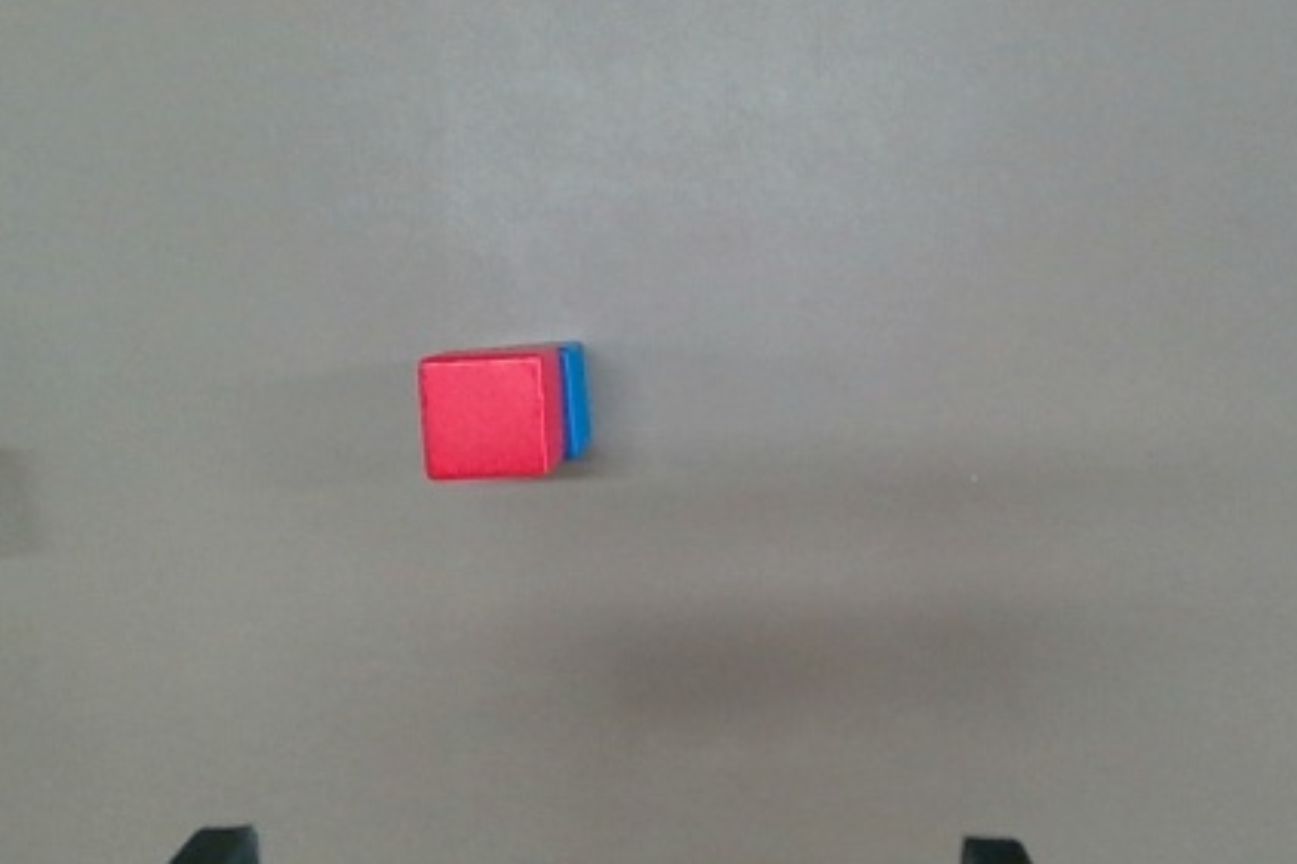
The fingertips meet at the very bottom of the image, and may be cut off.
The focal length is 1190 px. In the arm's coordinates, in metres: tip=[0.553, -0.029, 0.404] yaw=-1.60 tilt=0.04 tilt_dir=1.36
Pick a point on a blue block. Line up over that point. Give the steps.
Blue block: at (573, 432)
Spot straight below the gripper: (699, 460)
Offset right in the picture: about -0.054 m
Offset up in the picture: about 0.019 m
Picture right, in the arm's axes = (cos(yaw), sin(yaw)) = (cos(-1.60), sin(-1.60)) = (-0.029, -1.000)
Picture up, in the arm's axes = (-sin(yaw), cos(yaw)) = (1.000, -0.029)
Move = offset right * picture right + offset up * picture up = -0.054 * (-0.029, -1.000) + 0.019 * (1.000, -0.029) = (0.021, 0.053) m
Goal = tip + move = (0.553, -0.029) + (0.021, 0.053) = (0.574, 0.024) m
Length of the move = sqrt(0.021^2 + 0.053^2) = 0.057 m
Already lined up (within 0.02 m)? 0.057 >= 0.02, so no
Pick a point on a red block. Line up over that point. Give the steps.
Red block: at (490, 407)
Spot straight below the gripper: (699, 460)
Offset right in the picture: about -0.079 m
Offset up in the picture: about 0.036 m
Picture right, in the arm's axes = (cos(yaw), sin(yaw)) = (cos(-1.60), sin(-1.60)) = (-0.029, -1.000)
Picture up, in the arm's axes = (-sin(yaw), cos(yaw)) = (1.000, -0.029)
Move = offset right * picture right + offset up * picture up = -0.079 * (-0.029, -1.000) + 0.036 * (1.000, -0.029) = (0.038, 0.078) m
Goal = tip + move = (0.553, -0.029) + (0.038, 0.078) = (0.591, 0.049) m
Length of the move = sqrt(0.038^2 + 0.078^2) = 0.087 m
Already lined up (within 0.02 m)? 0.087 >= 0.02, so no
